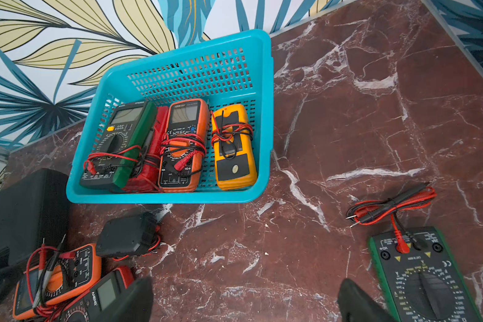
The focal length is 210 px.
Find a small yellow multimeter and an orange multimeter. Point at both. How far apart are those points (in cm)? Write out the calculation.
Small yellow multimeter: pixel (231, 128), depth ≈ 36.5 cm
Orange multimeter: pixel (188, 118), depth ≈ 40.0 cm
Difference in the image plane ≈ 8.8 cm
Depth difference = 40.0 - 36.5 = 3.5 cm
Distance = sqrt(difference in the image plane^2 + depth difference^2) = sqrt(8.8^2 + 3.5^2) = 9.5 cm
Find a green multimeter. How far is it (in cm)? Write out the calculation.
Pixel: (130, 124)
Opposite edges: (98, 189), (137, 102)
Size in the image = sqrt((137 - 98)^2 + (189 - 102)^2) = 95 px
Physical size ≈ 16.9 cm
Depth = focal length * physical size / size in the image = 210 * 16.9 / 95 = 37.4 cm
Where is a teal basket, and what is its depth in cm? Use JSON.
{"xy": [220, 70], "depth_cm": 39.2}
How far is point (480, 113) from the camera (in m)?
0.295
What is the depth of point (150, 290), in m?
0.095
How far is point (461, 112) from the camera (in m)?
0.304
